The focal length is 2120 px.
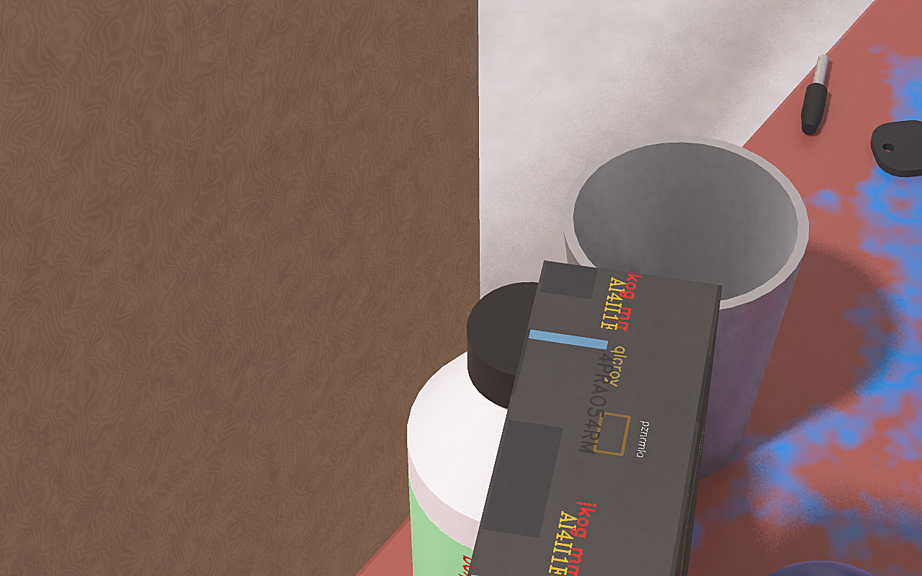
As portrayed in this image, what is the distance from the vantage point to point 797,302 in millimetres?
682

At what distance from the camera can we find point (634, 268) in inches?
24.88

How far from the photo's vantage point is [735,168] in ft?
1.98

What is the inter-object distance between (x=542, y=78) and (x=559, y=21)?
7.6cm

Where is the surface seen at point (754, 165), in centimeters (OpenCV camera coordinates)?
(8.3, -3.4, 59.9)

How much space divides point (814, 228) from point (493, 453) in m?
0.23

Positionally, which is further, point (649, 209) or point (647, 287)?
point (649, 209)

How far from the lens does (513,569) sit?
0.39 m

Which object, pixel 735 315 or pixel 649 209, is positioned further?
pixel 649 209

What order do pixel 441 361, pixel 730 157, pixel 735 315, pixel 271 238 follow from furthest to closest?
1. pixel 441 361
2. pixel 271 238
3. pixel 730 157
4. pixel 735 315

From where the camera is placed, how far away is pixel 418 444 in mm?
527

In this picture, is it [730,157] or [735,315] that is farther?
[730,157]

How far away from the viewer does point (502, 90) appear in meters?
1.82

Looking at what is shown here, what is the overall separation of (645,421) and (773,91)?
1.43 metres

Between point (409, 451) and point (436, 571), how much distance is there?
1.42 inches

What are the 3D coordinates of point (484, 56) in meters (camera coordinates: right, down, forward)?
(0.020, -0.201, 1.846)

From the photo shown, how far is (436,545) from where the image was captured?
21.11 inches

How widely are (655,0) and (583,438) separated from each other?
59.89 inches

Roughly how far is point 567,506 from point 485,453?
0.379ft

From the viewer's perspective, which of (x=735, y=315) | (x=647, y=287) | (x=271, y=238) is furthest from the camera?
(x=271, y=238)

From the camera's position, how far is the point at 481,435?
511mm

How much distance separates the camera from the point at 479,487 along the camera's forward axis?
1.684 ft

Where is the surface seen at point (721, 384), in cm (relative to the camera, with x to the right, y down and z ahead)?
(7.3, 2.7, 59.3)
